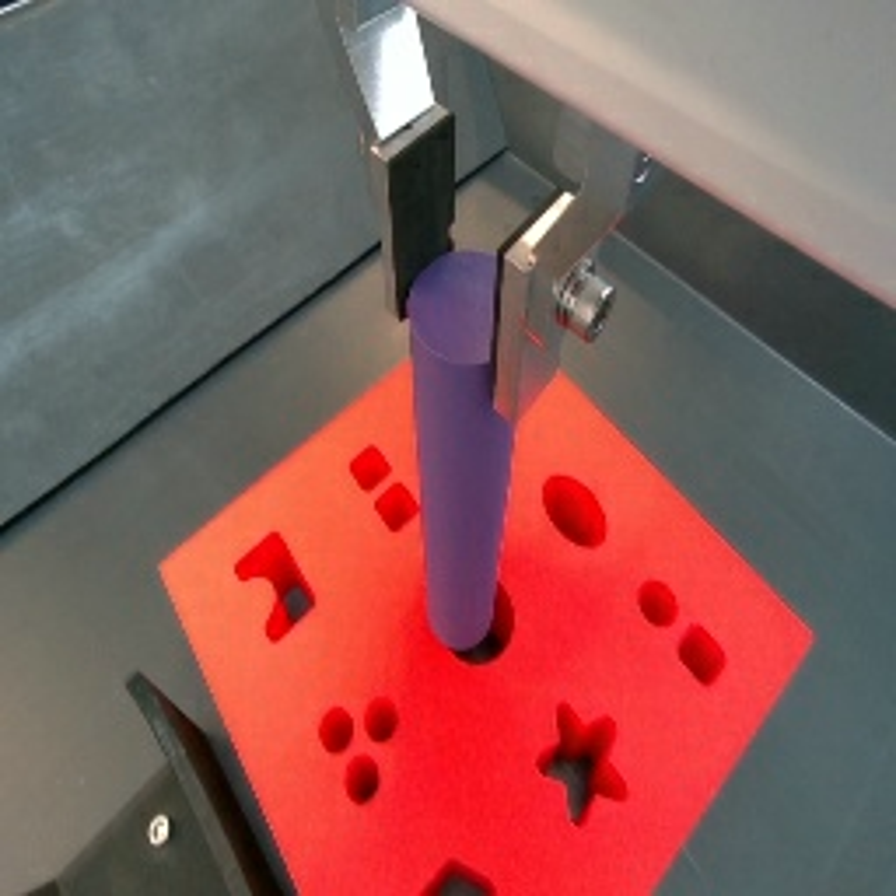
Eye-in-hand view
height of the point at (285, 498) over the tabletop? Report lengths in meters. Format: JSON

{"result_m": 0.049}

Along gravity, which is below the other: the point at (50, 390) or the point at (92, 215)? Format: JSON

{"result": "point at (50, 390)"}

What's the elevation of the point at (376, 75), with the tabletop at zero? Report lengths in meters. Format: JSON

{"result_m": 0.236}

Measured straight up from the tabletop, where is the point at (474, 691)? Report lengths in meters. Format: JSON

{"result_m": 0.050}

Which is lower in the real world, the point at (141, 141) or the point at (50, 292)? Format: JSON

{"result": "point at (50, 292)"}

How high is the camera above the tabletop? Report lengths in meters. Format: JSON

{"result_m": 0.300}

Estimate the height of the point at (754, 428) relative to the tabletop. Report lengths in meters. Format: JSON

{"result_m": 0.000}

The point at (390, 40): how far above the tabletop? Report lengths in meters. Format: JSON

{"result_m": 0.240}

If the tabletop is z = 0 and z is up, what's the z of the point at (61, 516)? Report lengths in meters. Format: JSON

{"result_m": 0.000}

